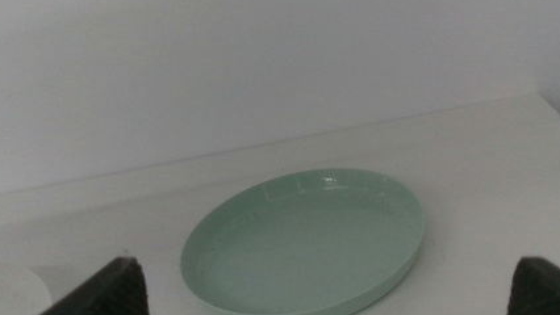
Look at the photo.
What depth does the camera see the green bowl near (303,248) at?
17.9 inches from the camera.

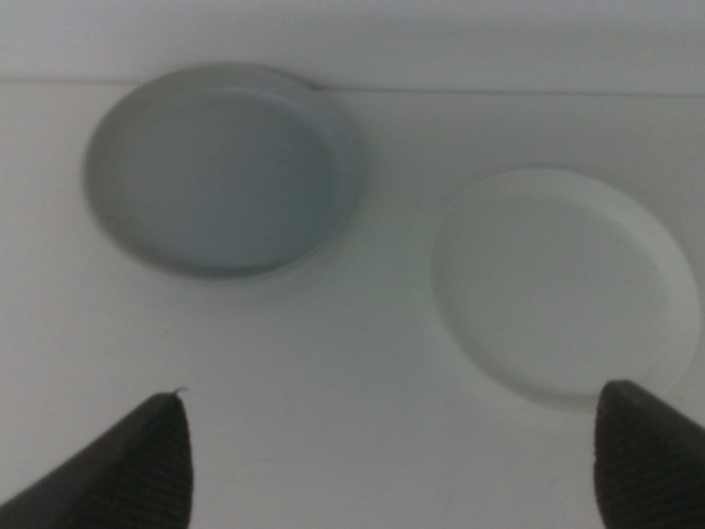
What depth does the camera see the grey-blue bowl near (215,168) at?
19.3 inches from the camera.

